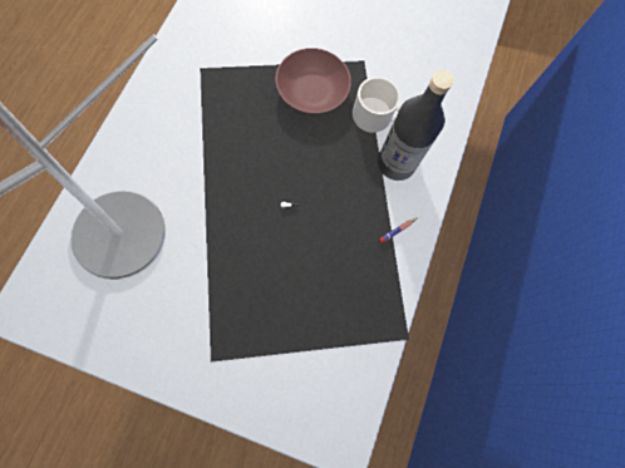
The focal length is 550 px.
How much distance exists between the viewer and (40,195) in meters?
1.79

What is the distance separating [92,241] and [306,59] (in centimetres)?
51.9

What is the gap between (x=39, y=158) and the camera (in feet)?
2.01

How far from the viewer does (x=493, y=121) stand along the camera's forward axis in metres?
1.97

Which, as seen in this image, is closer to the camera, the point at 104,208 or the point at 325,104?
the point at 104,208

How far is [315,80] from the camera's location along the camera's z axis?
1.05m

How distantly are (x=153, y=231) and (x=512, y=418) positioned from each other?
75.1 centimetres

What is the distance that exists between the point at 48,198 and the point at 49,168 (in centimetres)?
126.7

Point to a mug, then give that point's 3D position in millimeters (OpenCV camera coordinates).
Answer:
(375, 99), at (125, -266, 1054)

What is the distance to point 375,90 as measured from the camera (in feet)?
3.38

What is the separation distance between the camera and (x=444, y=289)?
1.80 m

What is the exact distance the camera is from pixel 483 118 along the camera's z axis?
1.97 m

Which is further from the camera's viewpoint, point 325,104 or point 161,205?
point 325,104

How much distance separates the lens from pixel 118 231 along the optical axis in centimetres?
92.1

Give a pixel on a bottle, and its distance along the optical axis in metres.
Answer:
[414, 129], 0.827 metres

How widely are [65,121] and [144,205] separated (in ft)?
1.21

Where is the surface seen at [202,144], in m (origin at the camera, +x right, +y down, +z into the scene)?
(-0.204, -0.167, 1.008)

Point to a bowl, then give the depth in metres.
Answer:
[313, 79], 1.056 metres

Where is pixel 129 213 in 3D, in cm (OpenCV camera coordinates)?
(-31.5, -3.7, 95.2)
